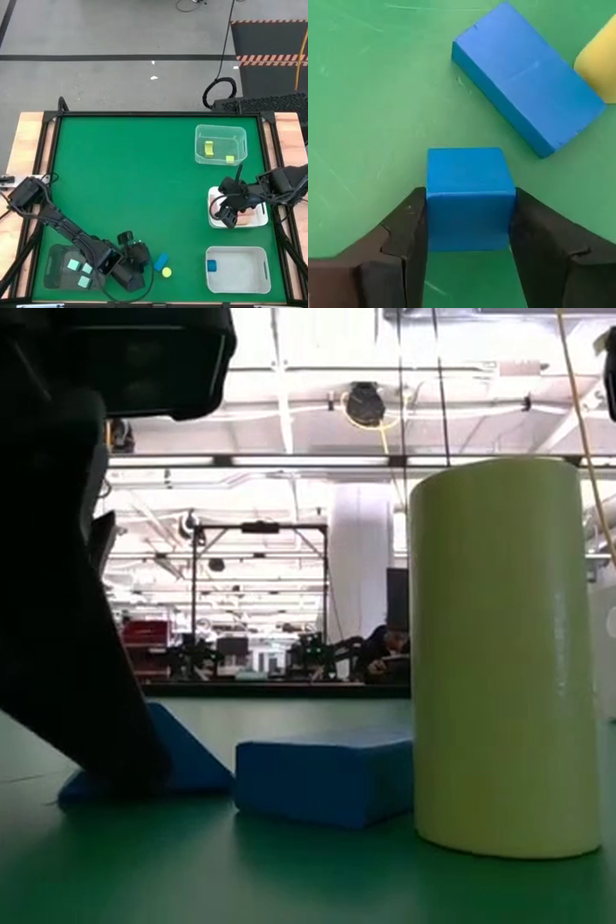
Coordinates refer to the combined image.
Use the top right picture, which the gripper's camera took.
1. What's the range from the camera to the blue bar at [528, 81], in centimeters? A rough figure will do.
Depth: 11 centimeters.
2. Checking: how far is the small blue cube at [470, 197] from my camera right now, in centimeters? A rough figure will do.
Around 10 centimeters.
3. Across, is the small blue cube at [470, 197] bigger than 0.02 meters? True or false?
True.
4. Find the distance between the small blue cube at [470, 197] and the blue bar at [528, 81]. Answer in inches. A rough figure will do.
Somewhere around 2 inches.
